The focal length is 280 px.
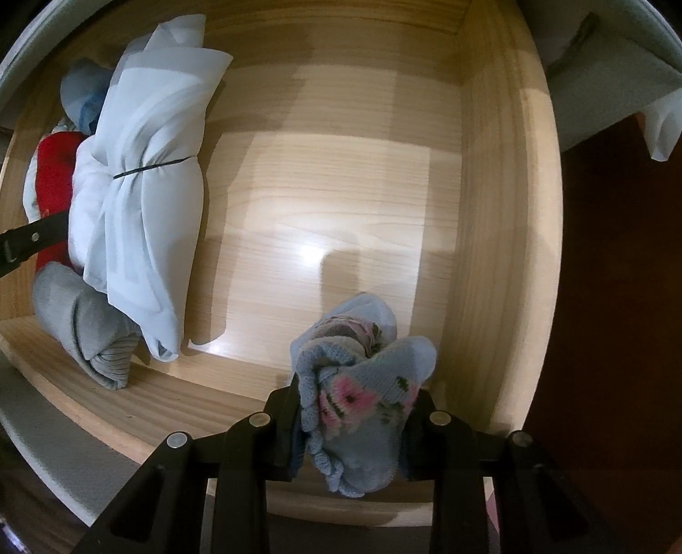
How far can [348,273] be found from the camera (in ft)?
0.535

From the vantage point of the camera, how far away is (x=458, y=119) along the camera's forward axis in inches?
6.10

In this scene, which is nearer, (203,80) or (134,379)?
(203,80)

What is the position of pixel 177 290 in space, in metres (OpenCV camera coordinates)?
(-0.097, 0.007, 0.147)

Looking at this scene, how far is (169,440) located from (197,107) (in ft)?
0.516

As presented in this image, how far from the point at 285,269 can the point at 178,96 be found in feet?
0.393

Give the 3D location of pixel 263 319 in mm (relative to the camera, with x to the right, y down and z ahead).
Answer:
(-47, 26, 166)

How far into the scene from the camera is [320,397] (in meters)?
0.081

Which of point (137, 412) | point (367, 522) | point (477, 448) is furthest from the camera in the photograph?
point (137, 412)

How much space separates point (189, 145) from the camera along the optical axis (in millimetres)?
130

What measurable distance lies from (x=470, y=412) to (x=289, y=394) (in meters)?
0.075

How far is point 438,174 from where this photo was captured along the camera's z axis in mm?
157

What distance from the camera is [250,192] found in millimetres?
163

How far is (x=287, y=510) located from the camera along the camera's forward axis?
3.50 inches

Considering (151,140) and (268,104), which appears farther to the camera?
(268,104)

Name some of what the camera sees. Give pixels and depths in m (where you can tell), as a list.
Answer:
- light blue floral rolled garment (363, 395): 0.078 m
- grey roll (86, 332)

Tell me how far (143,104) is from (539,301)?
196 mm

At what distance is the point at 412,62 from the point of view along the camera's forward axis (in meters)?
0.153
